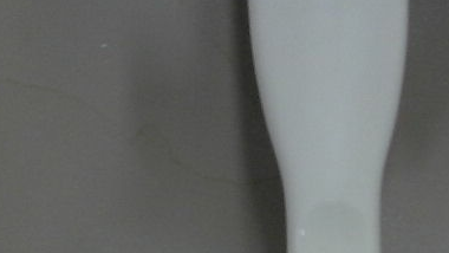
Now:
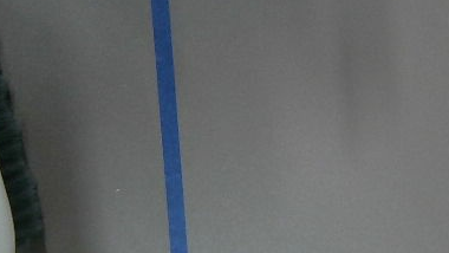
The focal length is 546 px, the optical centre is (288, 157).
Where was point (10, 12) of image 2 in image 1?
out of view
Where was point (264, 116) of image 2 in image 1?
out of view
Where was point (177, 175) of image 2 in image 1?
out of view
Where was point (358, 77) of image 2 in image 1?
out of view
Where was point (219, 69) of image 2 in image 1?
out of view
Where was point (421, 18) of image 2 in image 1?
out of view
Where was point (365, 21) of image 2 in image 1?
out of view
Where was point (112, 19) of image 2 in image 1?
out of view
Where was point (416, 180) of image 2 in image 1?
out of view
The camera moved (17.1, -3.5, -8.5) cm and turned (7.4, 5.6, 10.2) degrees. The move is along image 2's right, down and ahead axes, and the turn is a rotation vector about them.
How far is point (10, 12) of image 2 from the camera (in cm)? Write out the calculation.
Same point in image 1: out of view, so can't triangulate
Depth ≈ 30.1 cm
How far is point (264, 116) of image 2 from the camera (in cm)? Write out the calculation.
Same point in image 1: out of view, so can't triangulate
Depth ≈ 32.4 cm
